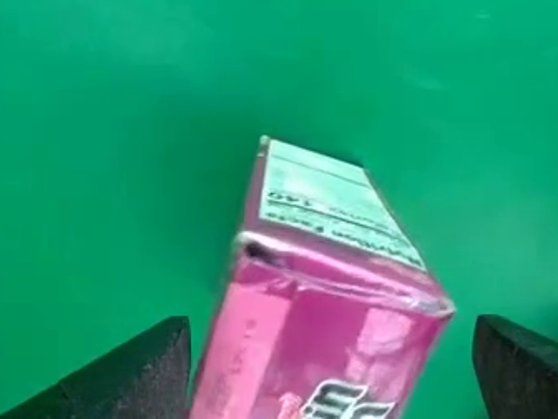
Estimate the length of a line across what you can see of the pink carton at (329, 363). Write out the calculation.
Actual size ≈ 4.0 cm
Endpoints: (211, 331), (413, 386)
Size in pixels = √((413 - 211)² + (386 - 331)²) = 209 px
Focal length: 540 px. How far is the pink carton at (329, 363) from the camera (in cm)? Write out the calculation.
Depth = focal length · actual size / size in pixels = 540 · 4.0 / 209 = 10.3 cm
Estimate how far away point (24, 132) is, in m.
0.21
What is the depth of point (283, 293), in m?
0.10
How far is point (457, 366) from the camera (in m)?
0.23
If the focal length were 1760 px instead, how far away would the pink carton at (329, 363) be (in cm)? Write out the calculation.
Depth = focal length · actual size / size in pixels = 1760 · 4.0 / 209 = 33.7 cm
